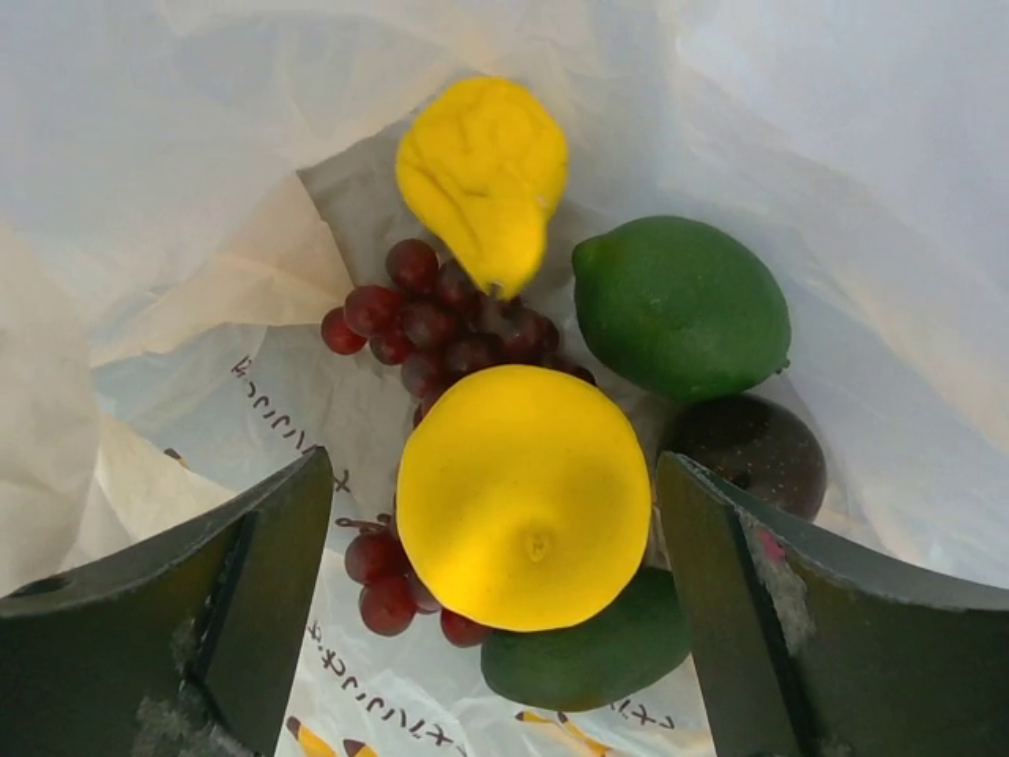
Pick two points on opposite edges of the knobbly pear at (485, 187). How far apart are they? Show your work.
Actual size ~ 5.9 cm
Endpoints: (434, 233), (557, 125)
Size in pixels = sqrt((557 - 434)**2 + (233 - 125)**2) = 164 px
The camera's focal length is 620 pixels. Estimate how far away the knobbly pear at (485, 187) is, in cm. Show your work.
Distance from the camera = focal length * actual size / size in pixels = 620 * 5.9 / 164 = 22.3 cm
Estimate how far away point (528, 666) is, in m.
0.235
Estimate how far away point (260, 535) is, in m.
0.103
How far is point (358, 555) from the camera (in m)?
0.229
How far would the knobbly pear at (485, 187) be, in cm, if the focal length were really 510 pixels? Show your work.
Distance from the camera = focal length * actual size / size in pixels = 510 * 5.9 / 164 = 18.3 cm
